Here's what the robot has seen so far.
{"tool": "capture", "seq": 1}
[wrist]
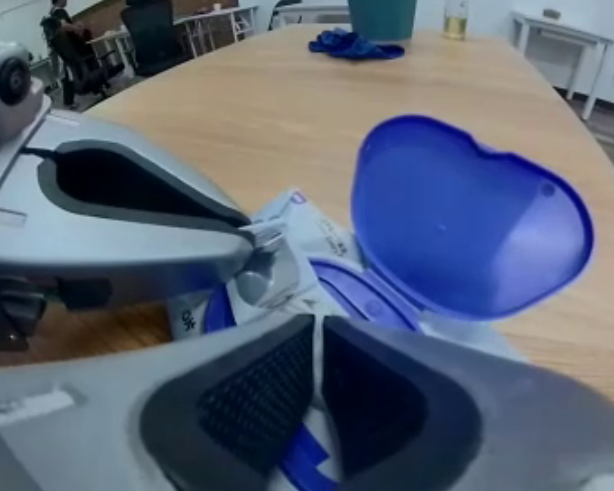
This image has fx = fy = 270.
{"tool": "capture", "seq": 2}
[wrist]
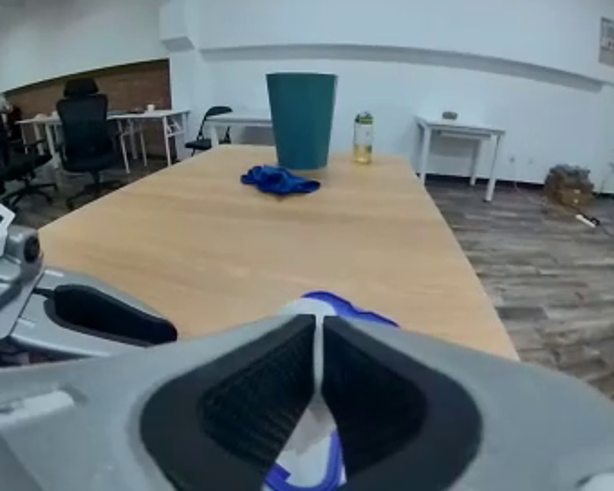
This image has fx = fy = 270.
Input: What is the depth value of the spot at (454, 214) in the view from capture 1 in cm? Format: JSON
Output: {"estimate_cm": 10.6}
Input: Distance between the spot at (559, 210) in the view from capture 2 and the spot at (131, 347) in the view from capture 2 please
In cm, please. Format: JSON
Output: {"estimate_cm": 336.6}
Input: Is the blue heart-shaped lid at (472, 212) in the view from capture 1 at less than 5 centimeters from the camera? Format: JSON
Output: {"estimate": false}
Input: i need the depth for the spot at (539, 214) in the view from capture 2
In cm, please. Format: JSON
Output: {"estimate_cm": 211.0}
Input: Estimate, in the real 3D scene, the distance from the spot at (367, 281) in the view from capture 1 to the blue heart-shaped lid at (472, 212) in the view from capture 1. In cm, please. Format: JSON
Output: {"estimate_cm": 5.3}
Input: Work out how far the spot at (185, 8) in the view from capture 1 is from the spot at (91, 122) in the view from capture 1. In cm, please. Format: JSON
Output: {"estimate_cm": 429.0}
